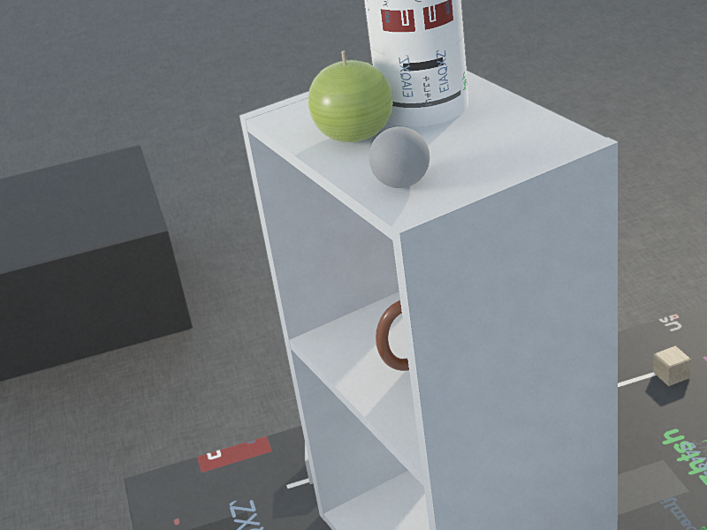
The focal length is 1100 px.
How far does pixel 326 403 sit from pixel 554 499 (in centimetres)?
24.0

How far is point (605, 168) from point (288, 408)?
1524mm

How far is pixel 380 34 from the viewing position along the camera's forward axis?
0.772 m

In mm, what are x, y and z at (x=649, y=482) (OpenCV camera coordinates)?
(287, 211, 1066)

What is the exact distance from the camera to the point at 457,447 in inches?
30.94

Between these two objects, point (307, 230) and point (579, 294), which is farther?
point (307, 230)

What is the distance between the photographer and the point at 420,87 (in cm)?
78.1

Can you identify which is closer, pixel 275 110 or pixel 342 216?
pixel 275 110

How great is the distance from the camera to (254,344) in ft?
7.846

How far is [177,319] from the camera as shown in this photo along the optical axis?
2.448 metres

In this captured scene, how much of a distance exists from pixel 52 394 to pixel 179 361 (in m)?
0.275

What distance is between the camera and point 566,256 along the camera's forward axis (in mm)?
760

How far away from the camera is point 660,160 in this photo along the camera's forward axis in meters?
2.848

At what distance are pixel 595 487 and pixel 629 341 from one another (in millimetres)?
392

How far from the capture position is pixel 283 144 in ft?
2.633

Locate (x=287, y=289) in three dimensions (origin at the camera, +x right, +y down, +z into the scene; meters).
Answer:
(-0.056, 0.021, 0.936)
